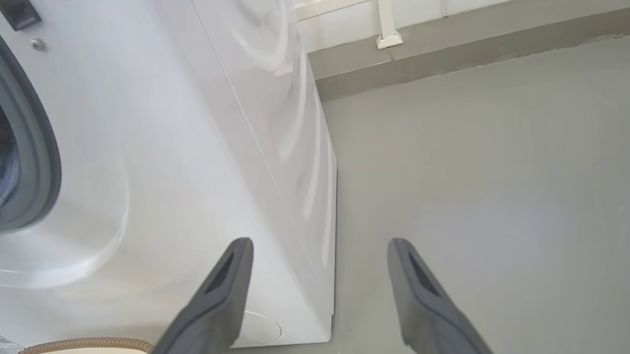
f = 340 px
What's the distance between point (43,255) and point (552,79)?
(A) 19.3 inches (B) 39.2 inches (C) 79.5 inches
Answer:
B
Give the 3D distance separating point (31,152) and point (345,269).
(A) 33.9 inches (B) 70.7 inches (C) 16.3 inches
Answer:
C
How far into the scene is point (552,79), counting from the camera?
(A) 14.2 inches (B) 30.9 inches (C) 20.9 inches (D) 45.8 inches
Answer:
B
